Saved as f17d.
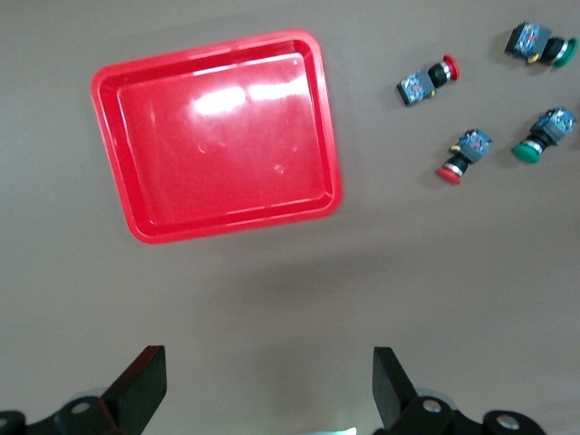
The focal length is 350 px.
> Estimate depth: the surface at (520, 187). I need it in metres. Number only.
0.537
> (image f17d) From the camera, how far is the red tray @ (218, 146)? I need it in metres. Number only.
0.532
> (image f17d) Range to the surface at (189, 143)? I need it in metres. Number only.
0.532
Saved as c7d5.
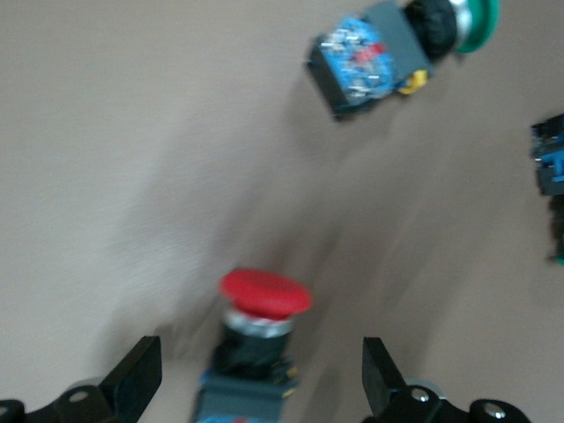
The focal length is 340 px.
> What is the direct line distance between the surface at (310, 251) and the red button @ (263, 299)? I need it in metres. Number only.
0.042
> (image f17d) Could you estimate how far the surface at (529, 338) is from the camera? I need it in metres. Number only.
0.591
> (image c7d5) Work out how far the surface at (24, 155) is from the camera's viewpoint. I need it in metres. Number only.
0.145
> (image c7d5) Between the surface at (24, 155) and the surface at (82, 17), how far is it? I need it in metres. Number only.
0.066
